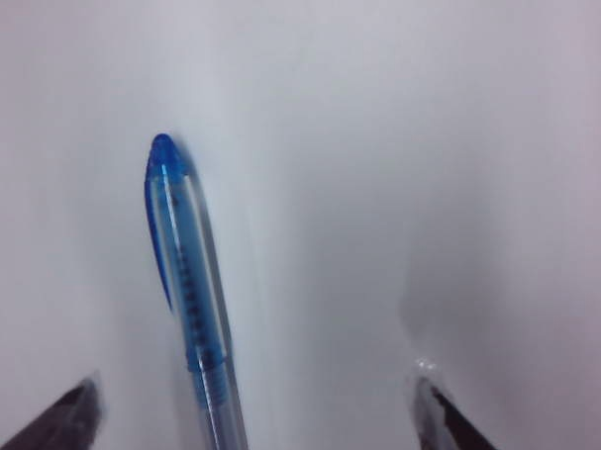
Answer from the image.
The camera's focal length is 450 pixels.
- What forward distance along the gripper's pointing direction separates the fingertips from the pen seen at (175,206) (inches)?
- About 1.9 inches.
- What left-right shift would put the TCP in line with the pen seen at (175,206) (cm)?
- Left: 2.5 centimetres.
